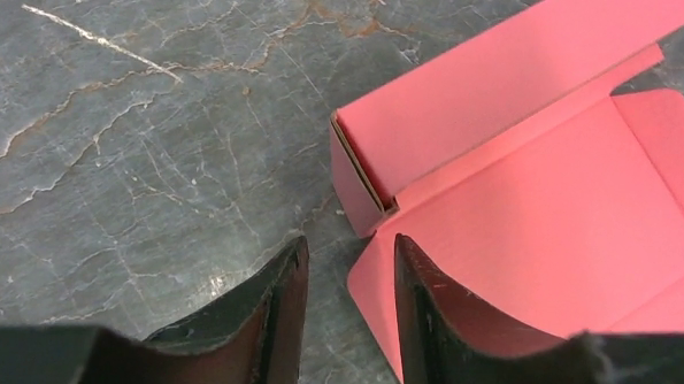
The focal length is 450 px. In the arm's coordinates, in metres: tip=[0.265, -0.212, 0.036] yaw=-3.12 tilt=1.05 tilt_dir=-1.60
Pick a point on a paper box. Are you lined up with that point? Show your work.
Paper box: pixel (560, 196)
Going straight down, the gripper lands at: (345, 254)
Error right in the image ≈ 0.087 m
Error up in the image ≈ 0.022 m
Image right, in the arm's axes = (cos(yaw), sin(yaw)) = (cos(-3.12), sin(-3.12)) = (-1.000, -0.022)
Image up, in the arm's axes = (-sin(yaw), cos(yaw)) = (0.022, -1.000)
Move = error right × image right + error up × image up = 0.087 × (-1.000, -0.022) + 0.022 × (0.022, -1.000) = (-0.087, -0.024) m
Target = tip + move = (0.265, -0.212) + (-0.087, -0.024) = (0.178, -0.236) m
Distance to move = √((-0.087)² + (-0.024)²) = 0.090 m
Lined up (within 0.02 m)? 0.090 ≥ 0.02, so no
